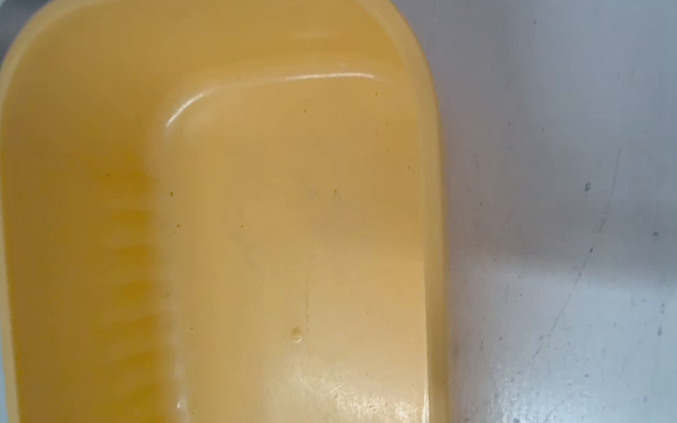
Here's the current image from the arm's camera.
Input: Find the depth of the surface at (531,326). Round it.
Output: Close to 17cm.
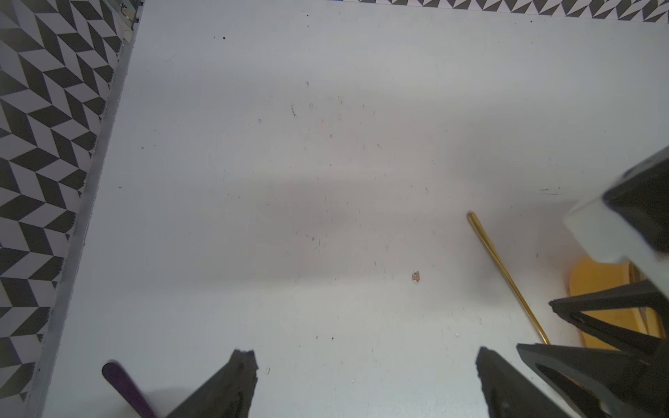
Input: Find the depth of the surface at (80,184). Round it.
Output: Close to 25cm.
